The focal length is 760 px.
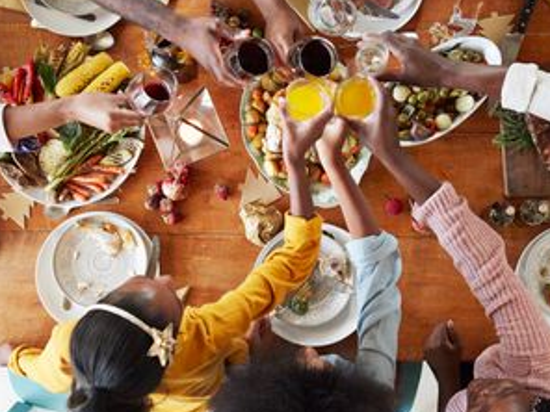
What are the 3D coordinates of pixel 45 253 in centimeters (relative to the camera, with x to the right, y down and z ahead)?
(-59, 12, 198)

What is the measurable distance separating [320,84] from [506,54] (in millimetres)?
512

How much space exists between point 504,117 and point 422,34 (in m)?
0.32

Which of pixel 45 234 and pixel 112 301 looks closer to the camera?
pixel 112 301

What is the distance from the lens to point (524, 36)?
1.99m

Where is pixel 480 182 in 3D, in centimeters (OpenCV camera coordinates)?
(54, -6, 196)

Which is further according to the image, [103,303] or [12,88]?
[12,88]

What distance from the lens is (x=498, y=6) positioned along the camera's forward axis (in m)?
2.01

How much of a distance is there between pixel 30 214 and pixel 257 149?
2.06 ft

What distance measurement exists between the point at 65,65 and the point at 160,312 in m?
0.78

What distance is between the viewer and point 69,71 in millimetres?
2041

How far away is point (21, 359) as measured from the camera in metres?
1.93

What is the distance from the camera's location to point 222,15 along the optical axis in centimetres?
202

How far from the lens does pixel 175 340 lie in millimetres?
1670

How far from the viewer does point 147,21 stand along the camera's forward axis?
196cm

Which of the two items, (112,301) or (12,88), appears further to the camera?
(12,88)

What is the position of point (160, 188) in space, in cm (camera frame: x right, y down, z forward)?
(-30, -5, 199)

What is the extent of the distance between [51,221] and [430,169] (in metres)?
1.01

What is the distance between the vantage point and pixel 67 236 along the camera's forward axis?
78.9 inches

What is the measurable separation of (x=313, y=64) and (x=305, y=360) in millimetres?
734

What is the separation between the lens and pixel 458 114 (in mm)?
1933
